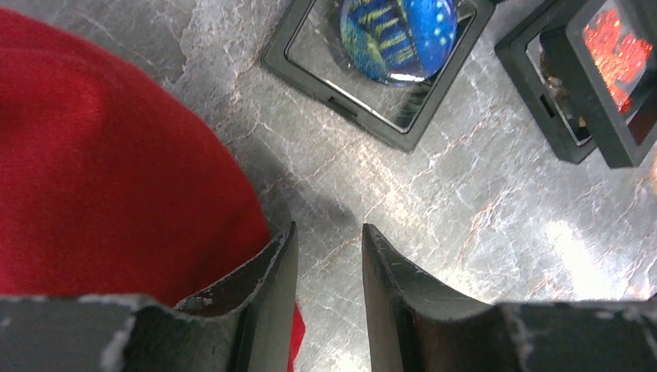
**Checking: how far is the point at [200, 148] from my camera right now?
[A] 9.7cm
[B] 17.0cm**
[A]

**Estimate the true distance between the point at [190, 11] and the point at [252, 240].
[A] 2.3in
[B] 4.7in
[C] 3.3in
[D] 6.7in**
[C]

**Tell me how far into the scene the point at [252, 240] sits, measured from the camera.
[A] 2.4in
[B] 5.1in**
[B]

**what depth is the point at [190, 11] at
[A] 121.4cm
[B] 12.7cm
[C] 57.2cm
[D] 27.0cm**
[B]

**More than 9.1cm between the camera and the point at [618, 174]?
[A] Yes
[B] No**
[A]

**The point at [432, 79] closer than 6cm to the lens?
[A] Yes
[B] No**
[B]

